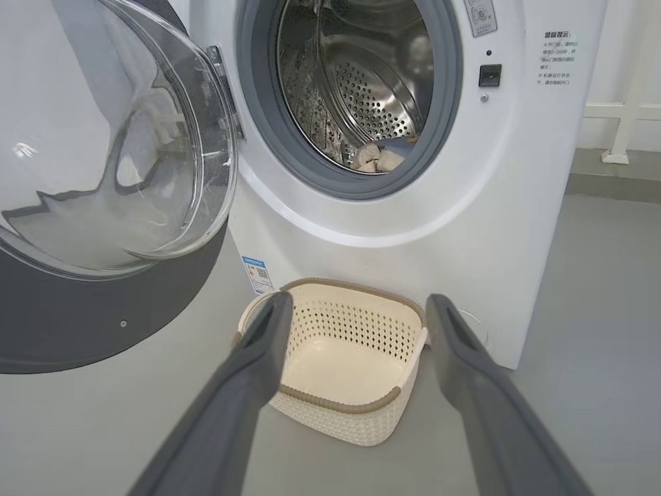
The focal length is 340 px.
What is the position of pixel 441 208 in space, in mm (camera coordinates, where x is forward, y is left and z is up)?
(437, -147, 52)

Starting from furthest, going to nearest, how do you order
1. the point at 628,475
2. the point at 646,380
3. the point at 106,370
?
the point at 106,370, the point at 646,380, the point at 628,475

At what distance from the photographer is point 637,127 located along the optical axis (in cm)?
89.5

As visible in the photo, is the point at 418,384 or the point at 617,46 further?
the point at 617,46

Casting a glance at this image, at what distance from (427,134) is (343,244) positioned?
0.22 meters

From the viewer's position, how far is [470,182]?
398mm

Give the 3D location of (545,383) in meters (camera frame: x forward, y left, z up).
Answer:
(0.490, -0.328, -0.207)

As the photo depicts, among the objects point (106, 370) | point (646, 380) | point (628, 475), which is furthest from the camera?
point (106, 370)

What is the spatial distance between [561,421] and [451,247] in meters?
0.29

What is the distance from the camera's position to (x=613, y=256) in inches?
27.94

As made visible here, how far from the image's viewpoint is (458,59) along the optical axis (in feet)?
1.11

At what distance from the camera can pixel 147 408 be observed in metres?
0.59

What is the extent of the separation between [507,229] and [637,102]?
0.76 meters

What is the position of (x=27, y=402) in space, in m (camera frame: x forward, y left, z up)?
(0.639, 0.575, -0.294)

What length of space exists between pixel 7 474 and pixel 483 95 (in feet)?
2.82

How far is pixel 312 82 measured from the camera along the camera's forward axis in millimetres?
619

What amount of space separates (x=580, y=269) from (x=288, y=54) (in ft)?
2.36

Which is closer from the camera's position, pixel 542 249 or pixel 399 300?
pixel 542 249

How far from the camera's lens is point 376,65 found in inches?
25.25

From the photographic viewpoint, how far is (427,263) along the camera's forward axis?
18.79 inches

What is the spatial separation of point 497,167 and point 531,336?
1.176 ft

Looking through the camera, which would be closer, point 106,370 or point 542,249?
point 542,249

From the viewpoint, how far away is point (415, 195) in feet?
1.49
